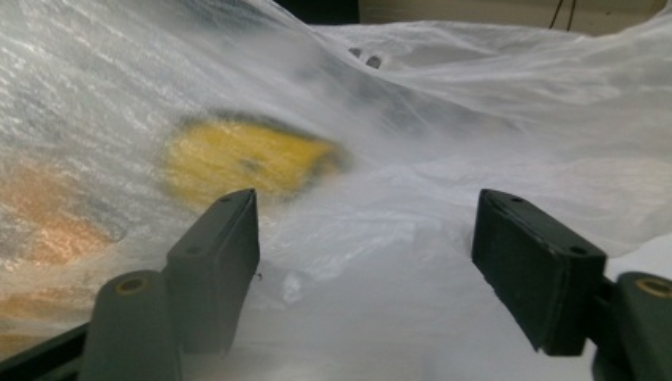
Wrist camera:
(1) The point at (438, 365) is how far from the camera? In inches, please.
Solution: 7.4 in
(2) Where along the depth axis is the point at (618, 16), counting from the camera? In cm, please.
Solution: 108.3 cm
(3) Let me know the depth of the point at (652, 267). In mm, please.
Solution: 204 mm
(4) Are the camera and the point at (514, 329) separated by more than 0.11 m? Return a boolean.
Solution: true
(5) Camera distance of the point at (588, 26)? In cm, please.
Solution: 113.9 cm
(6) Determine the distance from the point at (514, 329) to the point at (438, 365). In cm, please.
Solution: 4.9 cm
